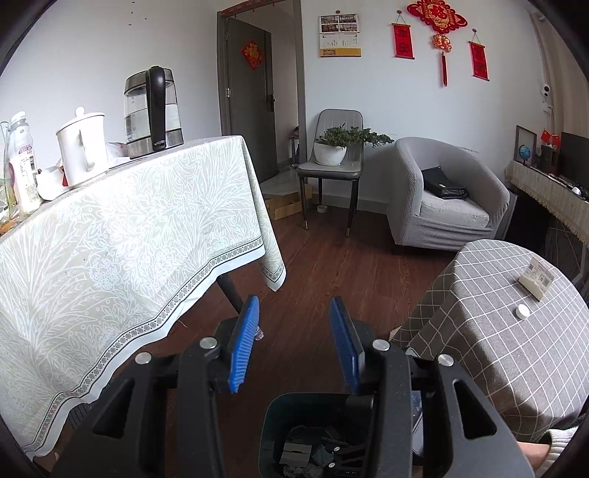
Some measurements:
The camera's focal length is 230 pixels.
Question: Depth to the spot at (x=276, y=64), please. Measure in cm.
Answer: 216.4 centimeters.

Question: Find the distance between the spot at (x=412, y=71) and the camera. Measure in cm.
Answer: 110.5 centimeters.

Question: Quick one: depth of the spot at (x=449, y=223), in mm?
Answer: 997 millimeters.

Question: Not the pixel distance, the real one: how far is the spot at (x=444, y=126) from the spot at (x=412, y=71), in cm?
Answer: 47.4 centimeters.

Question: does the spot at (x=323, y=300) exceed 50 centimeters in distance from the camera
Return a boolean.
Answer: True

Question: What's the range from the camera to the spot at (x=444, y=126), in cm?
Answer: 122.3 centimeters.

